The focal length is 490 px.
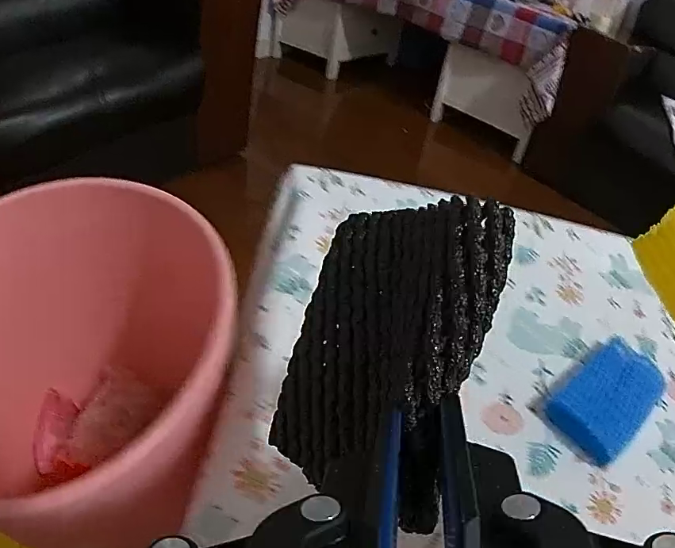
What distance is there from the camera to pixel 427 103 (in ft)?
6.122

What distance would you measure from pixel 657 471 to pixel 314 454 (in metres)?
0.211

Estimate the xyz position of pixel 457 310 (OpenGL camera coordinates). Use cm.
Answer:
(3.2, -1.0, -12.7)

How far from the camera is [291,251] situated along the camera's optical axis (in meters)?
0.310

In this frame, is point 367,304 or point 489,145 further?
point 489,145

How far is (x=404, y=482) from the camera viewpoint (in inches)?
4.48

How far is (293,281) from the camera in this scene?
11.49 inches

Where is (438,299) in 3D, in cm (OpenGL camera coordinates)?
(2.7, -0.7, -12.8)

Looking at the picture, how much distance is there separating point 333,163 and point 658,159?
36.83 inches

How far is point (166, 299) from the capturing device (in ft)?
1.030

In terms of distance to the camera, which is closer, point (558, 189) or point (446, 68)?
point (558, 189)

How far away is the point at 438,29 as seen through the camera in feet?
4.911

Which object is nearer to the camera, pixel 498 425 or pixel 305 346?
pixel 305 346

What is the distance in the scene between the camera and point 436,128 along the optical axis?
1696mm

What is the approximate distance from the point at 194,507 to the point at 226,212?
40.84 inches

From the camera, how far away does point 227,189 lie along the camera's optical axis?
1239 millimetres

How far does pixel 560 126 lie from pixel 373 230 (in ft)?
4.653
